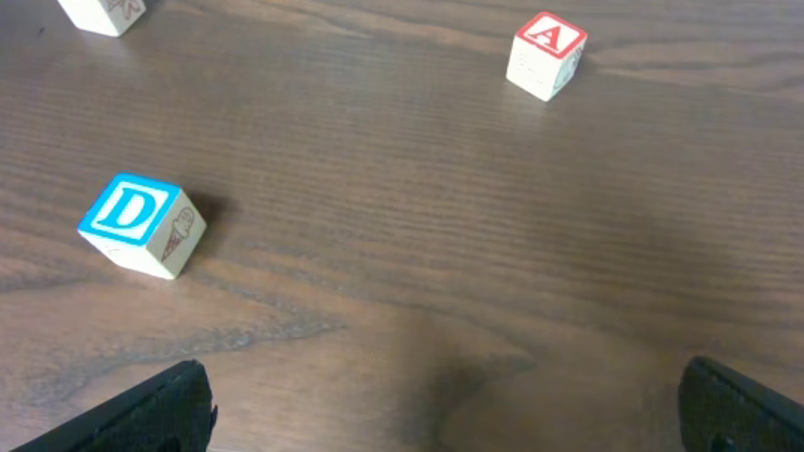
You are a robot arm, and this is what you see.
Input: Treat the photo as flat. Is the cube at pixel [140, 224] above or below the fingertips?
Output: above
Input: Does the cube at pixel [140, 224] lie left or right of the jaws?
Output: left
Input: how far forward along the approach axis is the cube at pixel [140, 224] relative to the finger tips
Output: around 9.9 cm
